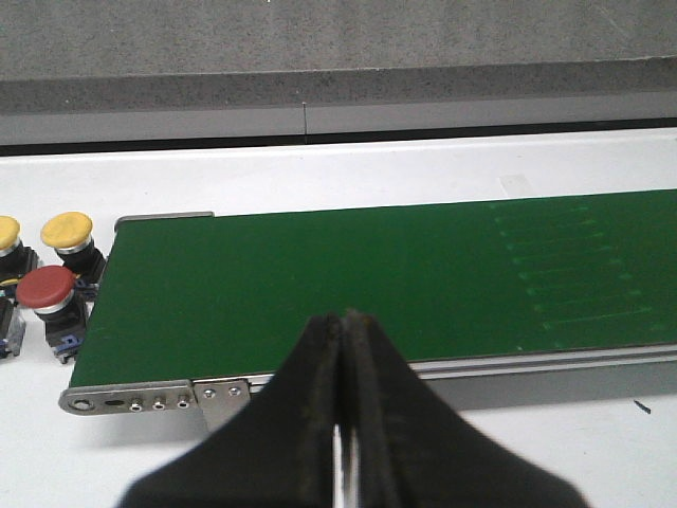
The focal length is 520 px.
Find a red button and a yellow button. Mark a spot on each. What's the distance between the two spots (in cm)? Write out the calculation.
Red button: pixel (46, 286), depth ~ 36.9 cm
Yellow button: pixel (69, 228), depth ~ 41.2 cm
Gap across the image ~ 4.2 cm
Depth gap = 41.2 - 36.9 = 4.3 cm
Total distance = sqrt(gap across the image**2 + depth gap**2) = sqrt(4.2**2 + 4.3**2) = 6.0 cm
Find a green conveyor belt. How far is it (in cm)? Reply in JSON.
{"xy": [205, 296], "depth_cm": 37.0}
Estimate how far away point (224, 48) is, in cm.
58.2
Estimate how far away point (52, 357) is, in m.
0.413
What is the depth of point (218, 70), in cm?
54.6
